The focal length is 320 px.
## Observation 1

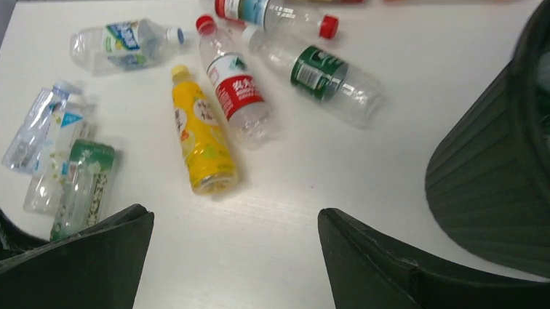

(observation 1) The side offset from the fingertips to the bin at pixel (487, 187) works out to 0.195 m right.
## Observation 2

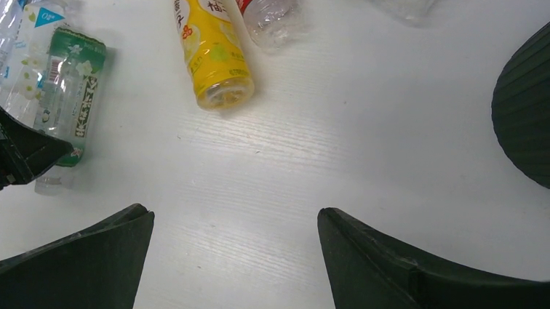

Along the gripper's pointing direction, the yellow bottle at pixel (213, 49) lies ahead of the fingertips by 0.230 m.
